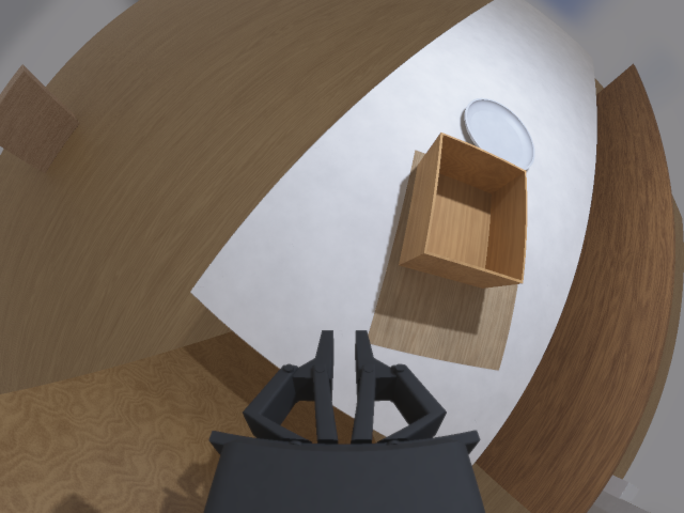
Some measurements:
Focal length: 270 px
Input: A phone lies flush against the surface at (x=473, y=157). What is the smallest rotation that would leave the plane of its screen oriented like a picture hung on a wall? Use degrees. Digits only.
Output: 0
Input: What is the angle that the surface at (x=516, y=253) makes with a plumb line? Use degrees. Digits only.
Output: 0
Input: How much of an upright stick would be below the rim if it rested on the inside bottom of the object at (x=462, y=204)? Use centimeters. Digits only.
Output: 10
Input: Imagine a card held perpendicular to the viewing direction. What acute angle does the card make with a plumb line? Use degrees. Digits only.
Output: 79
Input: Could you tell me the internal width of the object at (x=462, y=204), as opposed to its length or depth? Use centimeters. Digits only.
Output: 15
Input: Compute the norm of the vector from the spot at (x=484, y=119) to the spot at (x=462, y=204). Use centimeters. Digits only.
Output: 24
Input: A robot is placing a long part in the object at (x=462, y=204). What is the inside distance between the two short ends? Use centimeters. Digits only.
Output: 18
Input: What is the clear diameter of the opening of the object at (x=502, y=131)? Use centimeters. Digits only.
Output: 18
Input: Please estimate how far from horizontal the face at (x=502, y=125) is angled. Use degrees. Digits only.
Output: 1
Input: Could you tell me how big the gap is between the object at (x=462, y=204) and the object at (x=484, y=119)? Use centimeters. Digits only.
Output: 6
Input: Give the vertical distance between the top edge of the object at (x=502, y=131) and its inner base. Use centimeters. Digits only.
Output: 2
